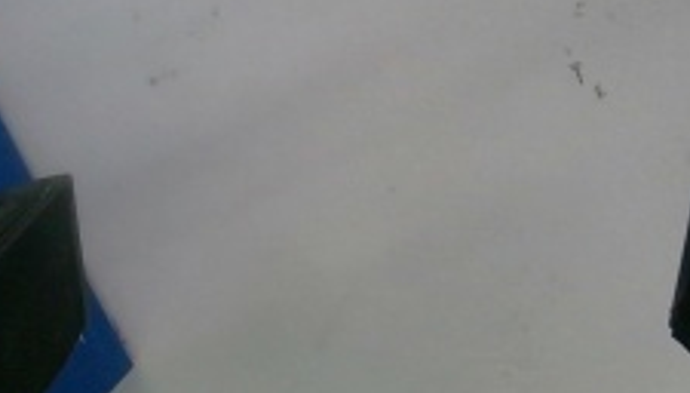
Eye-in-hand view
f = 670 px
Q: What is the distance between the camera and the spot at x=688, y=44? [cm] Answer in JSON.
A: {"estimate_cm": 22.6}
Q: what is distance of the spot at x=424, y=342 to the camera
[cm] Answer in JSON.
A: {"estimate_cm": 23.8}
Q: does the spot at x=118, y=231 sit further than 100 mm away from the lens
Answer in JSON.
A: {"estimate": true}
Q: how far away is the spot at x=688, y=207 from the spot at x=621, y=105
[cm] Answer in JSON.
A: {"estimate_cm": 4.2}
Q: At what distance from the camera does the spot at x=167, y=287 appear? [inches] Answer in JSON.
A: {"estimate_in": 9.3}
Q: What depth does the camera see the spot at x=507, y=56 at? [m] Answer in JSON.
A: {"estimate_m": 0.226}
